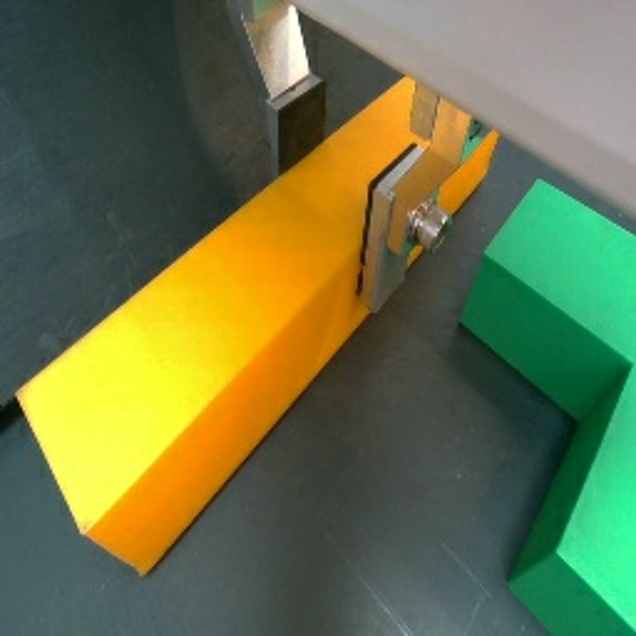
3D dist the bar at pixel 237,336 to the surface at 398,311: 3 in
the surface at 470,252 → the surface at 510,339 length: 2 in
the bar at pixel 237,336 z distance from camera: 4 in
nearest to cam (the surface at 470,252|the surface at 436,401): The surface at 436,401
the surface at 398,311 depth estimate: 6 in
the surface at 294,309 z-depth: 4 in
